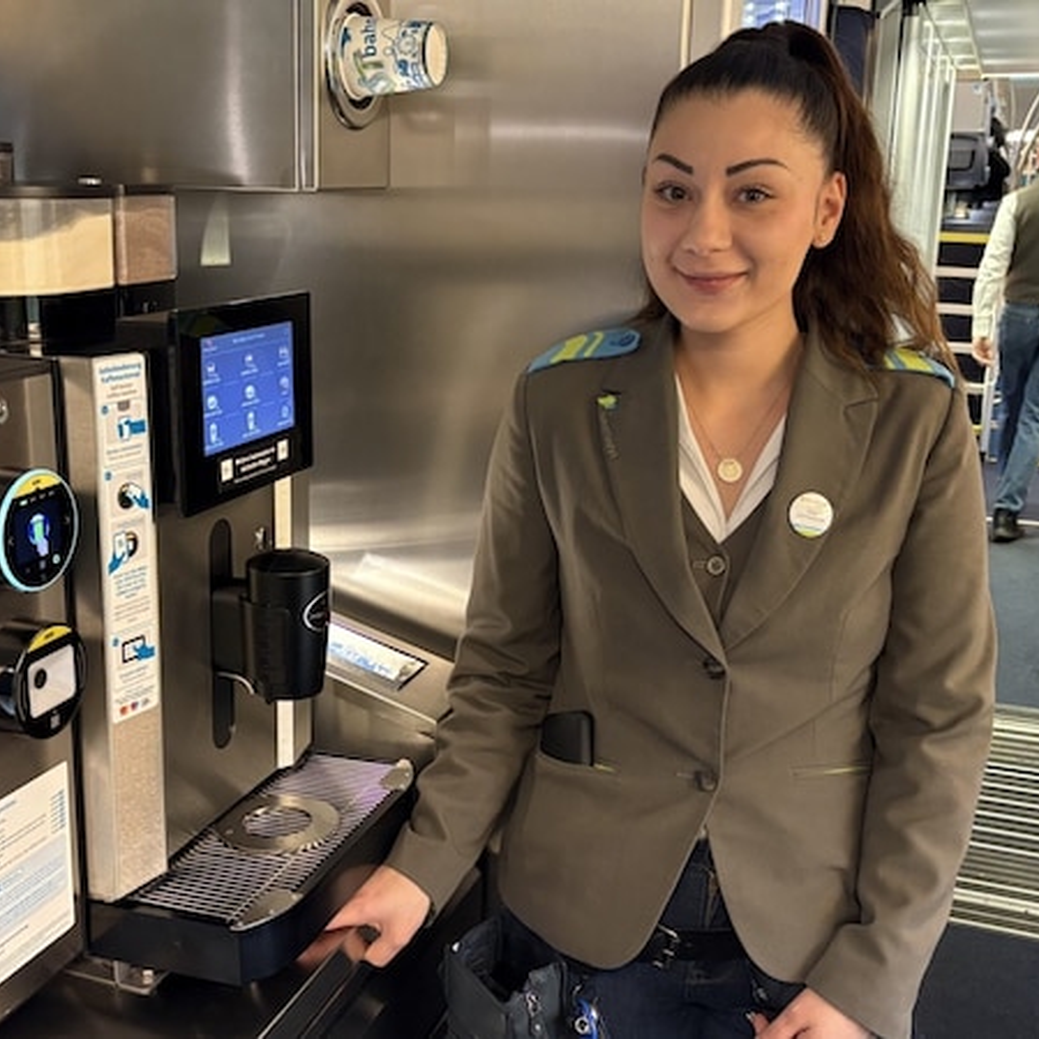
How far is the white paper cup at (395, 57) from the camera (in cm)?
136.0
